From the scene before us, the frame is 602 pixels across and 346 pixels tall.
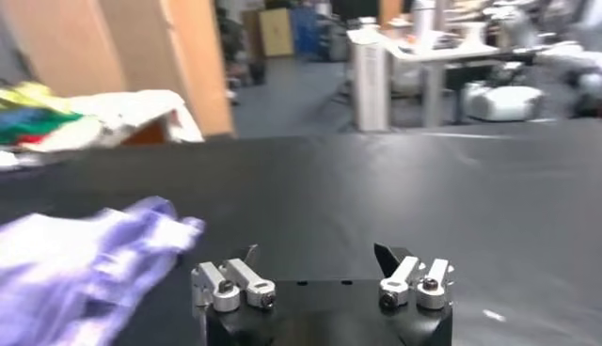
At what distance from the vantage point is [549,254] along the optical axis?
1.023 ft

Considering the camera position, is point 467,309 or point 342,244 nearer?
point 467,309

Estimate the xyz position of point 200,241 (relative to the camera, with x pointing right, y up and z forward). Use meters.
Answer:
(-0.145, -0.089, 0.438)

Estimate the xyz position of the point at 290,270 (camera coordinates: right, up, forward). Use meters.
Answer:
(-0.015, -0.106, 0.357)

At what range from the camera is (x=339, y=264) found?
1.151ft

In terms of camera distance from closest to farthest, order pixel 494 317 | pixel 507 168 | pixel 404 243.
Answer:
1. pixel 494 317
2. pixel 404 243
3. pixel 507 168

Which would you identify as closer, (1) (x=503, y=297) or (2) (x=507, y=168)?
(1) (x=503, y=297)

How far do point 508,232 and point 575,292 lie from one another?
8.6 centimetres

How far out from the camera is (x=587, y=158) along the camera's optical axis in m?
0.448

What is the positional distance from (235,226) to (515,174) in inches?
16.34

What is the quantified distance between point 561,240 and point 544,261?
43 millimetres

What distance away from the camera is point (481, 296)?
0.284m

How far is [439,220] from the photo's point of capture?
38.8cm

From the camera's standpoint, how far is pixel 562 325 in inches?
9.77

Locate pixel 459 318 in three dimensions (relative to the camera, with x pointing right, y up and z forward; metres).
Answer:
(0.137, -0.122, 0.269)

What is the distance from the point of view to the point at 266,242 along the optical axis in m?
0.410

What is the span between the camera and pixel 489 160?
490 millimetres

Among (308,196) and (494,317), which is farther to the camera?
(308,196)

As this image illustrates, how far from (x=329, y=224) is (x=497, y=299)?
0.676ft

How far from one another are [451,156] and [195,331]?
1.517 feet

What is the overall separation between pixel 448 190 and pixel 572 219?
0.453 ft

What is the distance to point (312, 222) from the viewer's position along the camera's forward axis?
43.1cm

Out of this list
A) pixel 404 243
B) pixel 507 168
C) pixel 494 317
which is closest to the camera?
pixel 494 317
